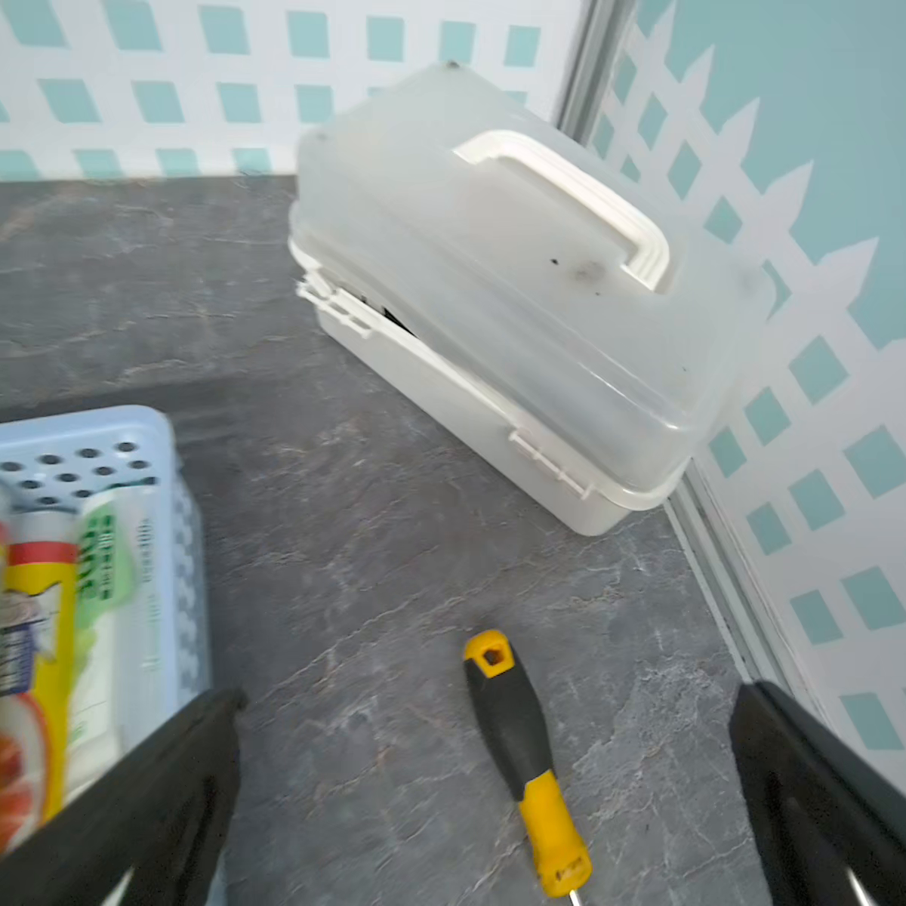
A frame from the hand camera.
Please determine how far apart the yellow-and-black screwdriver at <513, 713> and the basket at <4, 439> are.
Straight line: 256 millimeters.
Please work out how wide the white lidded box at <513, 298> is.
Roughly 254 millimeters.
